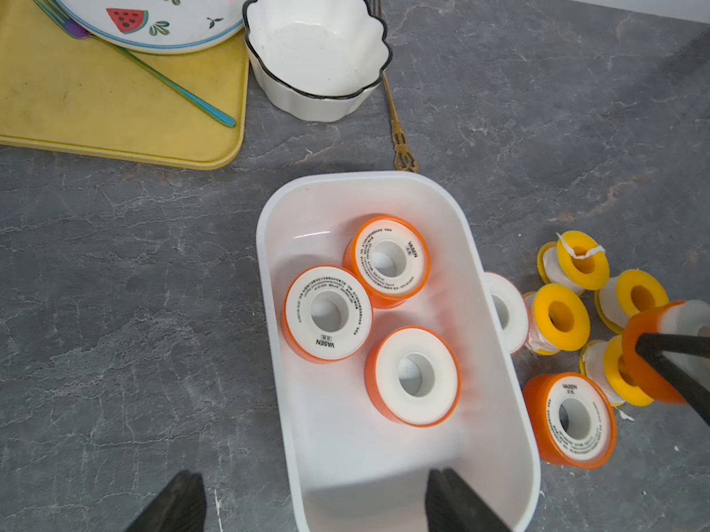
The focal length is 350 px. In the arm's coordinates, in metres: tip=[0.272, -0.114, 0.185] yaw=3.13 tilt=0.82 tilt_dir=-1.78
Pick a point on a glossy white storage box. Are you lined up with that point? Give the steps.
Glossy white storage box: pixel (361, 461)
Where the gripper would land if lowered vertically: (263, 438)
Gap right in the picture ≈ 0.074 m
Gap up in the picture ≈ -0.017 m
Picture right, in the arm's axes = (cos(yaw), sin(yaw)) = (cos(3.13), sin(3.13)) = (-1.000, 0.012)
Picture up, in the arm's axes = (-sin(yaw), cos(yaw)) = (-0.012, -1.000)
Move = gap right * picture right + gap up * picture up = 0.074 * (-1.000, 0.012) + (-0.017) * (-0.012, -1.000) = (-0.074, 0.018) m
Goal = tip + move = (0.272, -0.114) + (-0.074, 0.018) = (0.198, -0.096) m
Length of the move = sqrt((-0.074)^2 + 0.018^2) = 0.076 m
Lined up (within 0.02 m)? 0.076 >= 0.02, so no
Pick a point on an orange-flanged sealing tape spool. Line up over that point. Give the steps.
Orange-flanged sealing tape spool: pixel (571, 415)
Where the gripper would land if lowered vertically: (263, 438)
Gap right in the picture ≈ 0.268 m
Gap up in the picture ≈ 0.013 m
Picture right, in the arm's axes = (cos(yaw), sin(yaw)) = (cos(3.13), sin(3.13)) = (-1.000, 0.012)
Picture up, in the arm's axes = (-sin(yaw), cos(yaw)) = (-0.012, -1.000)
Move = gap right * picture right + gap up * picture up = 0.268 * (-1.000, 0.012) + 0.013 * (-0.012, -1.000) = (-0.268, -0.010) m
Goal = tip + move = (0.272, -0.114) + (-0.268, -0.010) = (0.004, -0.124) m
Length of the move = sqrt((-0.268)^2 + (-0.010)^2) = 0.268 m
Lined up before the move (within 0.02 m)? 0.268 >= 0.02, so no
